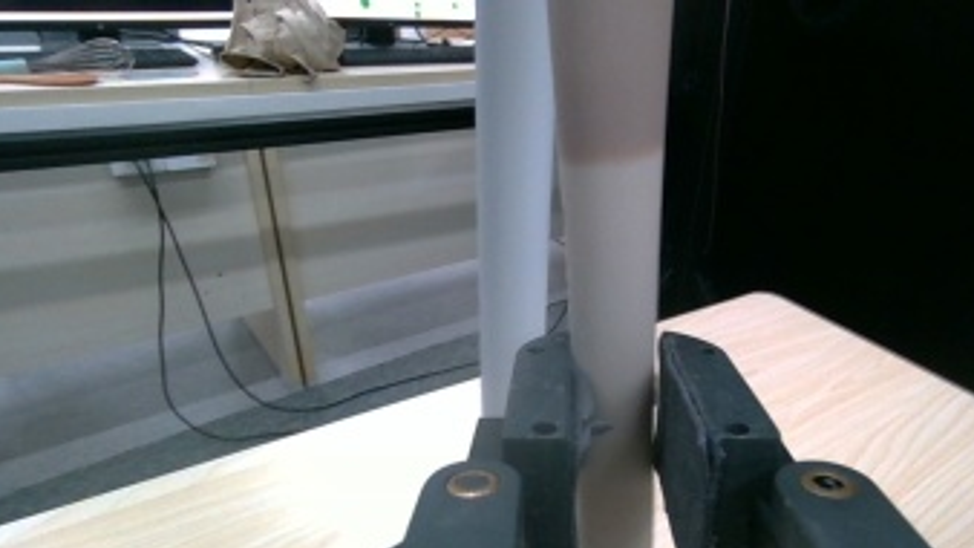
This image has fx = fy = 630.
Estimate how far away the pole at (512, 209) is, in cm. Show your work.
True span ~ 1.6 cm
Opposite edges: (479, 209), (548, 209)
Span in pixels = 548 - 479 = 69 px
Distance from the camera = focal length * true span / span in pixels = 630 * 1.6 / 69 = 14.6 cm
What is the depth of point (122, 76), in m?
1.059
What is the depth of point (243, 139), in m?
0.910
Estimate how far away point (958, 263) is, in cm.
115.5
